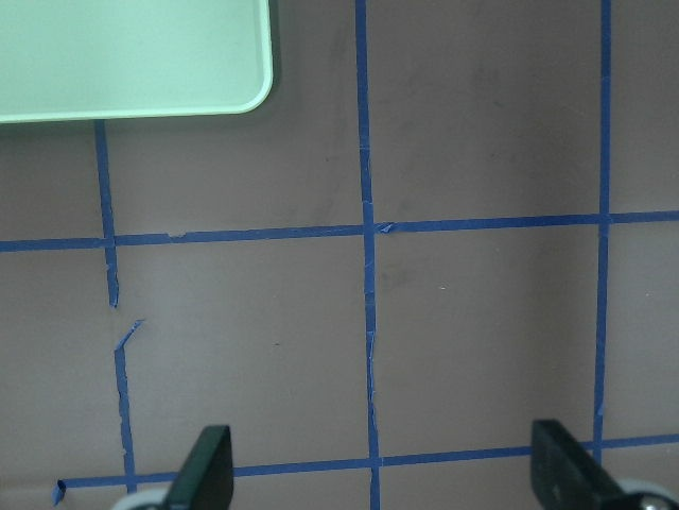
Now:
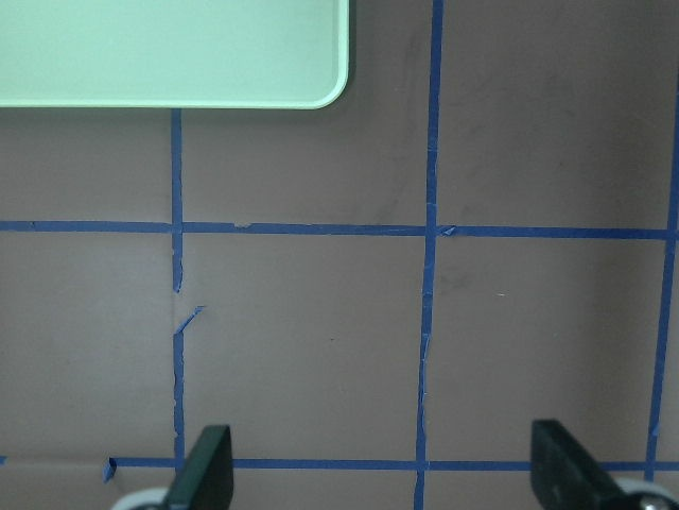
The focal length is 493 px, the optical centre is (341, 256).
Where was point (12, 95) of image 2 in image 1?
out of view
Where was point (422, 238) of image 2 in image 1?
[361, 237]
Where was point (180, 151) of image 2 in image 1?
[107, 163]
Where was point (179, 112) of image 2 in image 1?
[103, 123]
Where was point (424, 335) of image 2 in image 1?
[369, 333]
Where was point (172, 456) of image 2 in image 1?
[122, 473]
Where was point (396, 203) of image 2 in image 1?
[332, 203]
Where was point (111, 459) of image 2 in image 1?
[60, 481]
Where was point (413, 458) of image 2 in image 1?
[366, 455]
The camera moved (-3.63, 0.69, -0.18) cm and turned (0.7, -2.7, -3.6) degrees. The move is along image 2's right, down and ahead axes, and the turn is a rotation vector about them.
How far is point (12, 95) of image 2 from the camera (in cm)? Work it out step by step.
Match in image 1: out of view, so can't triangulate
Estimated depth ≈ 45.4 cm
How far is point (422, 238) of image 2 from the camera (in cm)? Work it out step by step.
Match in image 1: (361, 237)
Lens distortion: small
With the camera's turn undone = (361, 237) rotated by (-0.7, 2.7, 3.6) degrees = (385, 245)
Shift in x = 385 - 422 = -37 px
Pixels from centre = 385 - 341 = 44 px
Depth = (focal length × move right - pixels from centre × move ahead) / shift = (493 × (-3.63) - 44 × (-0.18)) / (-37) = (-1789.59 - (-7.92)) / (-37) = -1781.67 / (-37) = 48.2 cm
